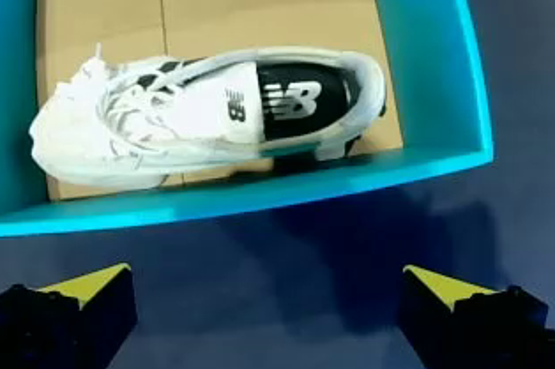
true width of the shoe: 2.8 in
distance from camera to the shoe: 9.7 in
